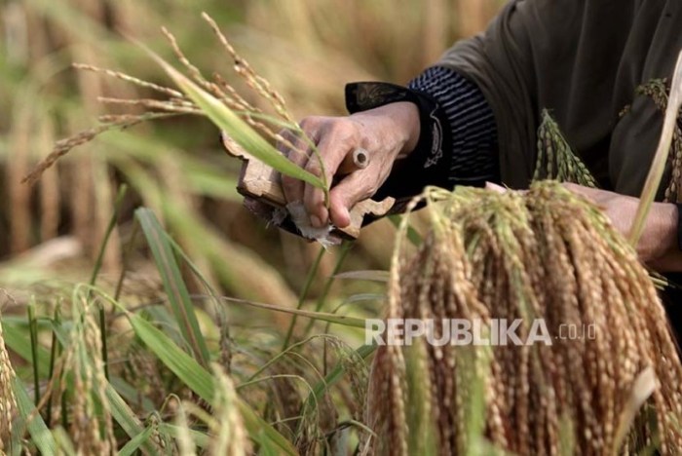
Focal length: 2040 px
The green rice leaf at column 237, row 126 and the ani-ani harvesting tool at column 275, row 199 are 0.20 m apart.
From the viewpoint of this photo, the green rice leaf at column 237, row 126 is 1.38 m away.
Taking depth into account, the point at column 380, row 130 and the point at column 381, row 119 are 0.02 m apart.
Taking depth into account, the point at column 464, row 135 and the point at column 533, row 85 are 0.08 m apart.
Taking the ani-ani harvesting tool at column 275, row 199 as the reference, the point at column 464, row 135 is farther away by 0.33 m.
